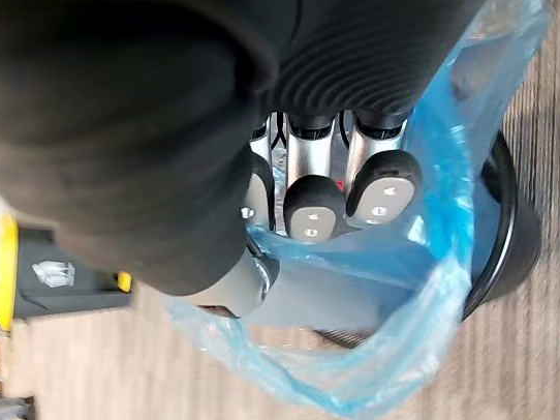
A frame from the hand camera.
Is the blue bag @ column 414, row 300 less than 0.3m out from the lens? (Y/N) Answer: Y
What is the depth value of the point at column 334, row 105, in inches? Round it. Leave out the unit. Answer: 3
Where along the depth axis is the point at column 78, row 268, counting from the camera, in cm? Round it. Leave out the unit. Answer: 108
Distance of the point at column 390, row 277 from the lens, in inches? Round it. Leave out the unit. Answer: 7
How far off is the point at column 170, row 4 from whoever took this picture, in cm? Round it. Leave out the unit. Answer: 4
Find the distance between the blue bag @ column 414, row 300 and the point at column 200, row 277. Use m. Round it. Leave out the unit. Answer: 0.12
